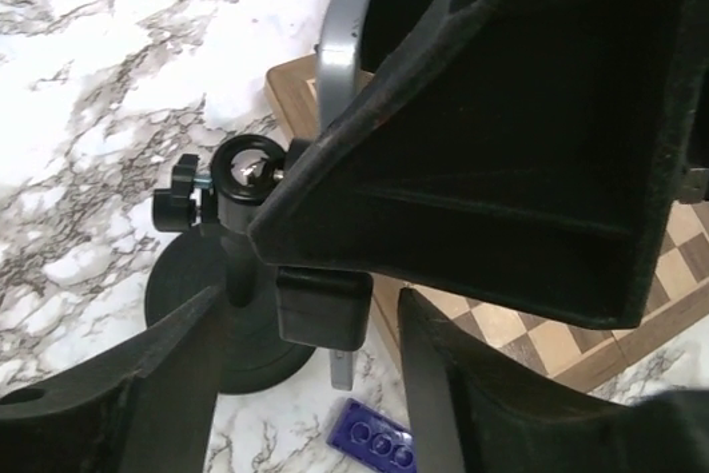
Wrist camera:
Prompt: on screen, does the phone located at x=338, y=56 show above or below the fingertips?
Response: above

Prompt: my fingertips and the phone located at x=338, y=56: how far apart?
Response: 7.6 cm

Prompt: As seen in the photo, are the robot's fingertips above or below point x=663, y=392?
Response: above

